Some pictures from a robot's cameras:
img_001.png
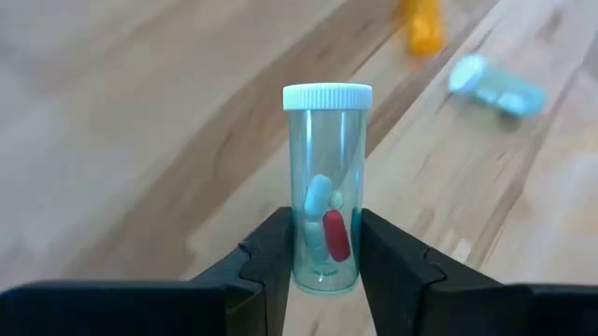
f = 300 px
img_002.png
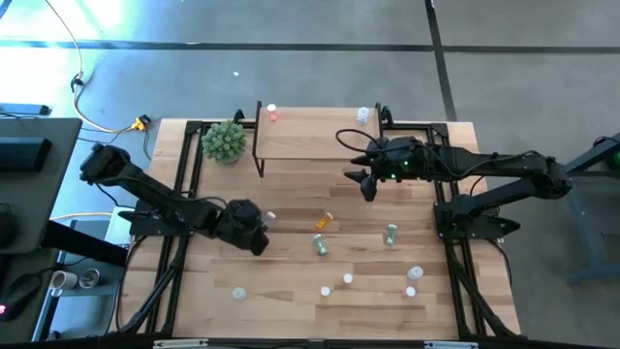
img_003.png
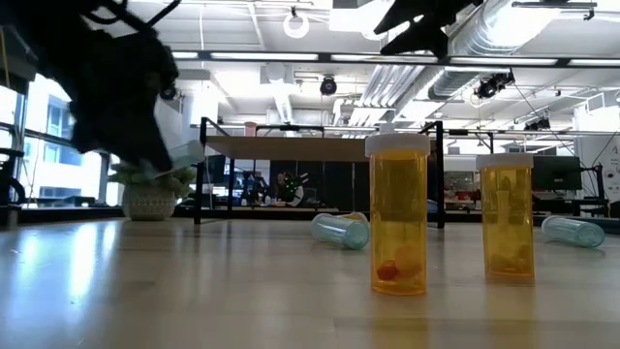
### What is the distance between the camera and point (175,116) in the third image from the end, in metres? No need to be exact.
approximately 0.18 meters

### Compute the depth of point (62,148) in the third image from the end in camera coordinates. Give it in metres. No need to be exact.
approximately 0.16 meters

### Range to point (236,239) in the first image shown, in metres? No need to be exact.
approximately 0.17 meters

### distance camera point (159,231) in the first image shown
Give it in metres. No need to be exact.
approximately 0.16 meters

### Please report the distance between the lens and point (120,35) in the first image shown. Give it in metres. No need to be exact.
approximately 0.19 meters

